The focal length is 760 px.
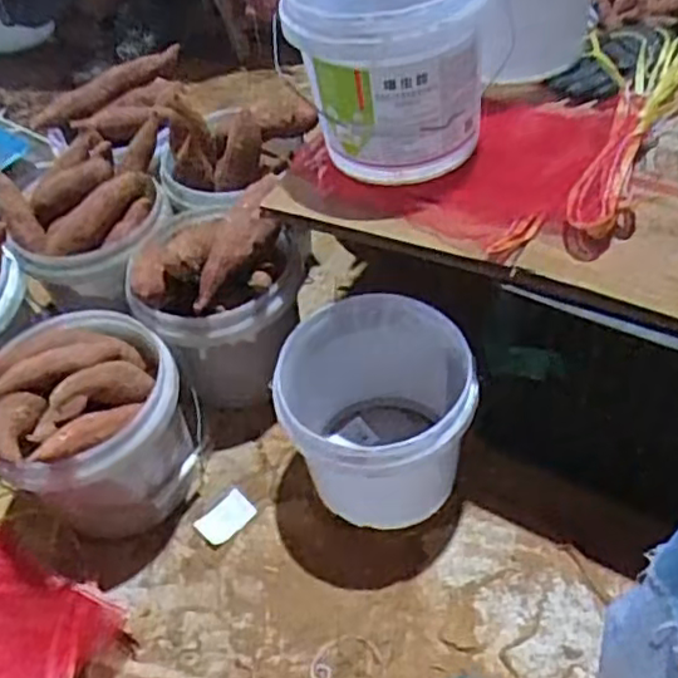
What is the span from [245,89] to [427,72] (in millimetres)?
1120

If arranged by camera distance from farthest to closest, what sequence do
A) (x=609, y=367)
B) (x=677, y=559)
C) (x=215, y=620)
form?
1. (x=215, y=620)
2. (x=609, y=367)
3. (x=677, y=559)

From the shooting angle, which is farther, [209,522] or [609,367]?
[209,522]

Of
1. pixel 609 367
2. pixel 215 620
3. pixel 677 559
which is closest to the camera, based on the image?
pixel 677 559

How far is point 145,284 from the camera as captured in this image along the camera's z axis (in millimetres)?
877

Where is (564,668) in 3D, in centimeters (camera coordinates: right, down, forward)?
(22.8, 33.3, 77.5)

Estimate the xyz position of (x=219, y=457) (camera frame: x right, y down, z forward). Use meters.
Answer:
(-0.154, 0.152, 0.985)

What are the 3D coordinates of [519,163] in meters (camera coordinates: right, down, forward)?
(0.199, -0.194, 0.828)

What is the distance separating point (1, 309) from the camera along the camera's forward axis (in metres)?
0.942

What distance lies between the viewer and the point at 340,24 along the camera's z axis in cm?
70.9

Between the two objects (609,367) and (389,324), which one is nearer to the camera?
(609,367)

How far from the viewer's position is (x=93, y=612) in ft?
2.678

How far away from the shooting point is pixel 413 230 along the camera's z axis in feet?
2.545

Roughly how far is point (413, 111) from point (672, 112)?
322mm

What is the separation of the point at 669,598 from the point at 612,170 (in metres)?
0.416

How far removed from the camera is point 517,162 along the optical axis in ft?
2.721

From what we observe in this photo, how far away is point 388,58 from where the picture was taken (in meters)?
0.717

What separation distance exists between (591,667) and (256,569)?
370mm

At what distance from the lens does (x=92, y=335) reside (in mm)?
887

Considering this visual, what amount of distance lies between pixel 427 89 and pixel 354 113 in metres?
0.078

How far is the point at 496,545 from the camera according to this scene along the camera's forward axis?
872 millimetres

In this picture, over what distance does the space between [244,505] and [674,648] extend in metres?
0.519

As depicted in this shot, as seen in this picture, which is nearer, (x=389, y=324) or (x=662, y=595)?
(x=662, y=595)
